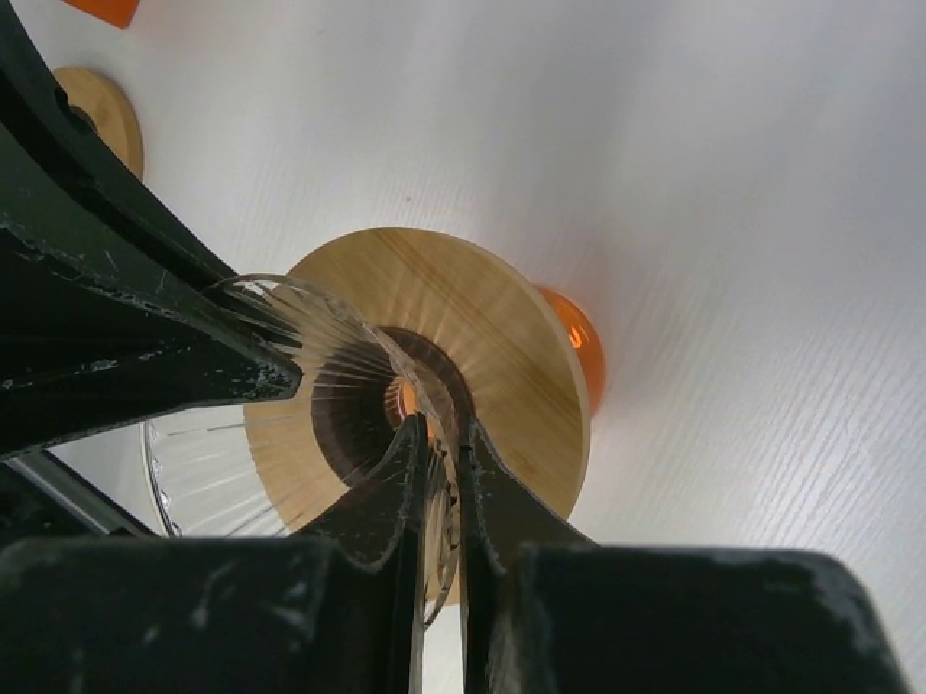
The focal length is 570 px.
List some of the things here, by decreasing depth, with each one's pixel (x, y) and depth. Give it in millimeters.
orange plastic object: [582, 336], 279 mm
wooden disc: [520, 367], 157 mm

